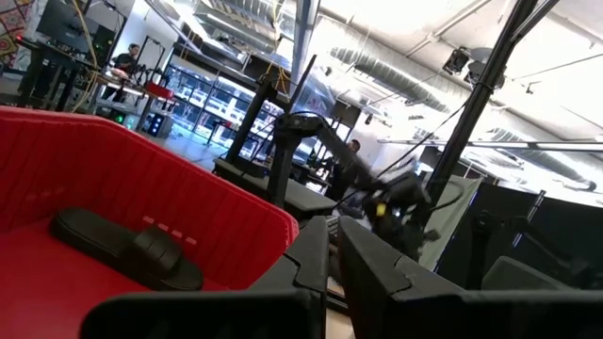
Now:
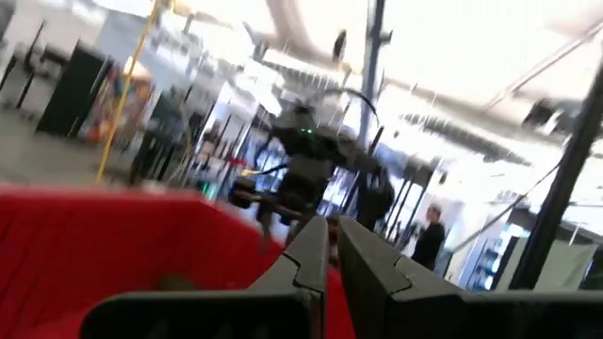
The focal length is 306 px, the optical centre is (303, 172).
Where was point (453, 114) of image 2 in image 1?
[383, 54]
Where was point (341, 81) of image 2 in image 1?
[274, 7]
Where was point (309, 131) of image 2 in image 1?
moved
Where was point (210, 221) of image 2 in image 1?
[119, 149]
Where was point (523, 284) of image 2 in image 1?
[424, 208]
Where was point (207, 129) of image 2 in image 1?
[119, 50]
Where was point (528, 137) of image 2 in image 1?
[445, 81]
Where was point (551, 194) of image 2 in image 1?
[456, 129]
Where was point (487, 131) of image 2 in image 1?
[411, 74]
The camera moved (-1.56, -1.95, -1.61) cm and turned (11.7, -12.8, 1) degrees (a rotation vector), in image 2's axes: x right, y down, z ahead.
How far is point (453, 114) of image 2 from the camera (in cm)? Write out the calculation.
Match in image 1: (383, 54)
Lens distortion: small
Without the rotation = (383, 54) rotated by (-11.7, 12.8, -1) degrees = (453, 113)
Shift in y = 113 - 114 = -1 px, too small to triangulate
Depth by eye ≈ 417.7 cm
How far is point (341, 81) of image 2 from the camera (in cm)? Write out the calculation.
Match in image 1: (274, 7)
Lens distortion: small
Without the rotation = (274, 7) rotated by (-11.7, 12.8, -1) degrees = (340, 80)
Shift in x = 340 - 341 = -1 px, too small to triangulate
Depth by eye ≈ 443.9 cm
